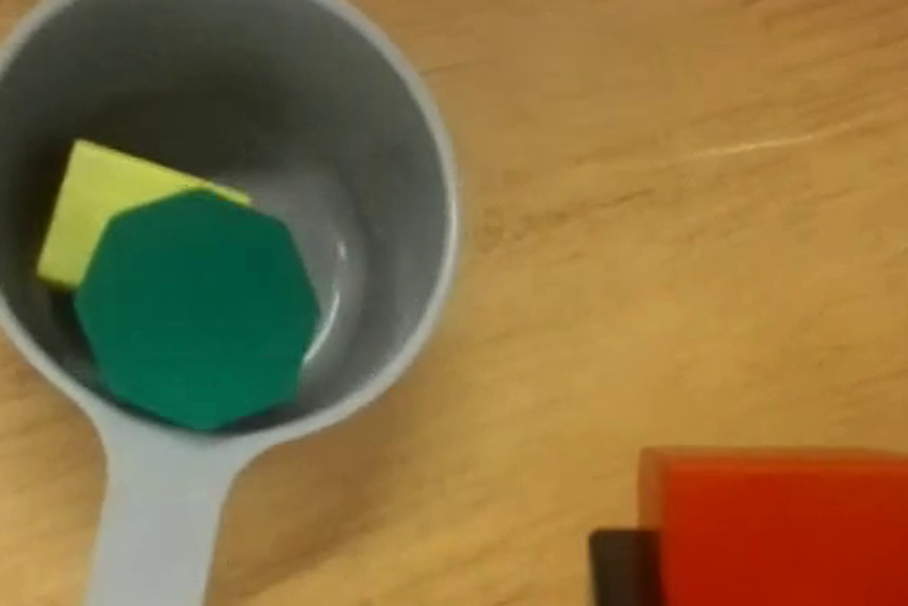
### width check, the green block at column 194, row 291 vs 1.6cm: is it wider
Answer yes or no.
Yes

### I'm wondering how far the cup at column 194, row 61 is from the green block at column 194, row 291. [centimeters]
7cm

